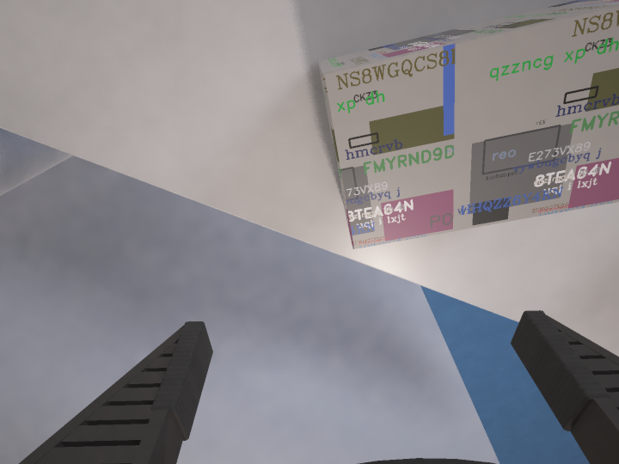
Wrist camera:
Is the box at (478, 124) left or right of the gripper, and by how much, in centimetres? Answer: Right 6.4 centimetres.
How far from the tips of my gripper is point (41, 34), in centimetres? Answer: ~23.7 centimetres.
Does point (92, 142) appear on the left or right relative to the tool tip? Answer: Left.
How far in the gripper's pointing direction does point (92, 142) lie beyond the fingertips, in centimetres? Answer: ~14.8 centimetres.
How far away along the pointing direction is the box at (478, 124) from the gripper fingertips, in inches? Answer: ~3.5 inches.
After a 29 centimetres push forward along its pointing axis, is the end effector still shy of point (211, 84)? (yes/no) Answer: No.
